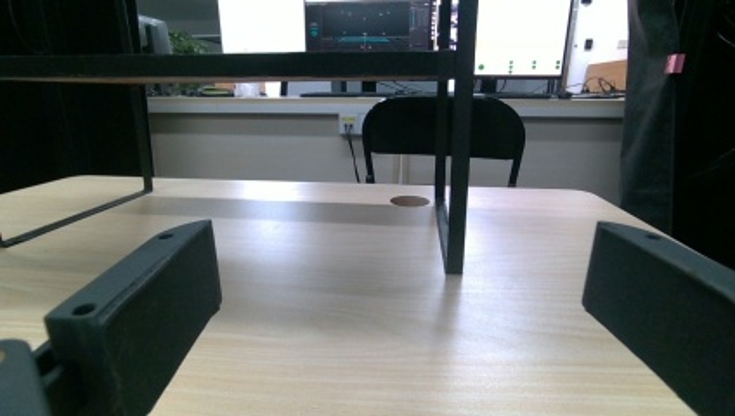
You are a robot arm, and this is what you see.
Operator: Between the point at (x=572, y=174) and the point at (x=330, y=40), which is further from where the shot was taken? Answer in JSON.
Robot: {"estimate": "point at (x=330, y=40)"}
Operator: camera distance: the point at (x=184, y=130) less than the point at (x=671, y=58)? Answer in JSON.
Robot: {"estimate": false}
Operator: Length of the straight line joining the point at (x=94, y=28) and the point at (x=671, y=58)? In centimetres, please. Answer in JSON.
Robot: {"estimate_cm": 184}
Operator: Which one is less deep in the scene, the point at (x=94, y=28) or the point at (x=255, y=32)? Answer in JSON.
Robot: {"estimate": "point at (x=94, y=28)"}
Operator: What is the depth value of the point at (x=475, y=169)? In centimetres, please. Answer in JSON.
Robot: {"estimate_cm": 139}
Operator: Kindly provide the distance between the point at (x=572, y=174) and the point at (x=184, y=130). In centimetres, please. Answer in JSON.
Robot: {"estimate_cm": 156}
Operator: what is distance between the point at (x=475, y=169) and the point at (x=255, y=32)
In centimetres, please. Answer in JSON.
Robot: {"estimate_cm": 319}
